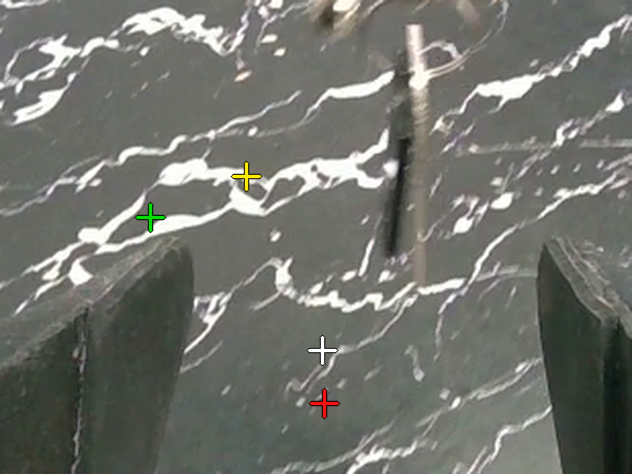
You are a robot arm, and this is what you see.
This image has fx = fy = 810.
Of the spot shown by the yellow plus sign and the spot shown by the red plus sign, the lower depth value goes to the spot shown by the red plus sign.
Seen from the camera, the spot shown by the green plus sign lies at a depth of 37 cm.
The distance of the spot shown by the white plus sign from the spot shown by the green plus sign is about 10 cm.
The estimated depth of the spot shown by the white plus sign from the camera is 33 cm.
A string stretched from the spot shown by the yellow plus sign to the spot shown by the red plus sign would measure 11 cm.
